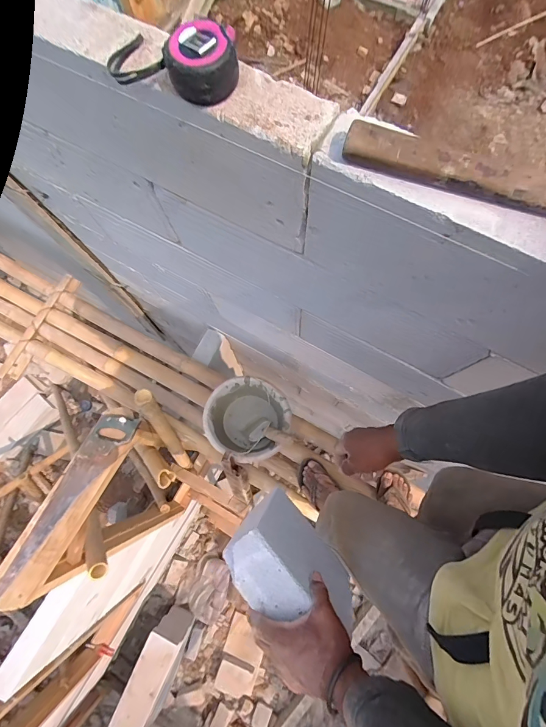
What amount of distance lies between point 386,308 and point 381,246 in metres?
0.14

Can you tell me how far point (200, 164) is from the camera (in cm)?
48.7

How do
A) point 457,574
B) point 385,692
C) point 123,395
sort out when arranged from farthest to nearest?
point 123,395
point 457,574
point 385,692

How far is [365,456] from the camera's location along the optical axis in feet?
1.70

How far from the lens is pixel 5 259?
1552 mm

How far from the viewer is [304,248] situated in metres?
0.54

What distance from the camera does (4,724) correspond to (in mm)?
1656

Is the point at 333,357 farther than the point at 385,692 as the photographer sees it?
Yes

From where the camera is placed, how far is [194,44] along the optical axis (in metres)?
0.36

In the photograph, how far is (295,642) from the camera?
430 mm

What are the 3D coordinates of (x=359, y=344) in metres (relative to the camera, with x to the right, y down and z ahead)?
(0.183, -0.039, 0.775)

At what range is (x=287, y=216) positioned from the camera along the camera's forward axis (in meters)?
0.49

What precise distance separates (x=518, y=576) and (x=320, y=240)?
1.365 feet

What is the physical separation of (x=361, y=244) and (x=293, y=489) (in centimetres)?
98.1

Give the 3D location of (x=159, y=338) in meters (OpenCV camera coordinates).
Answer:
(-0.792, -0.176, 2.561)

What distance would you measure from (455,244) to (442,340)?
22.4cm

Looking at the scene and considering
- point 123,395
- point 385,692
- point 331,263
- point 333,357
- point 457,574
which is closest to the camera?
point 385,692

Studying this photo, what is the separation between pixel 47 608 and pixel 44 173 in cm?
164.8

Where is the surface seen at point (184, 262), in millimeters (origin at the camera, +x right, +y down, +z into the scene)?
(-221, -252, 917)

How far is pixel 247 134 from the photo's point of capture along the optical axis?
388 mm

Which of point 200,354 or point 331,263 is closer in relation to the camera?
point 331,263

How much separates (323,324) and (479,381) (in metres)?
0.31

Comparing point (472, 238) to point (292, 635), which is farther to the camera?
point (292, 635)
